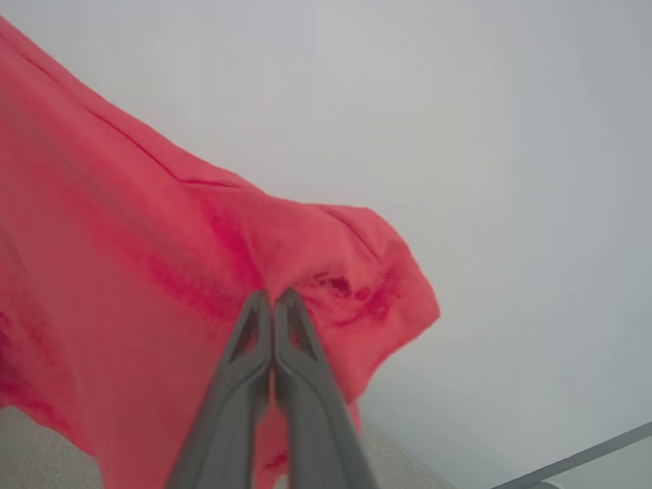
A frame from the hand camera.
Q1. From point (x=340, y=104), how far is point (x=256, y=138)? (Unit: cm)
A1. Approximately 11.4 cm.

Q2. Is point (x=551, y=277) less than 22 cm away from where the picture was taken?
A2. nope

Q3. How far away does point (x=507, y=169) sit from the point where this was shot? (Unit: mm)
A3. 400 mm, roughly.

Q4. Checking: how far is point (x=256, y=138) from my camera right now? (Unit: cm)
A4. Maybe 46.8 cm.

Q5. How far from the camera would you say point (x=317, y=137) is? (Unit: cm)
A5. The depth is 44.4 cm.

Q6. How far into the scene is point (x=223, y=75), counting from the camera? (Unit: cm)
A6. Roughly 43.3 cm.

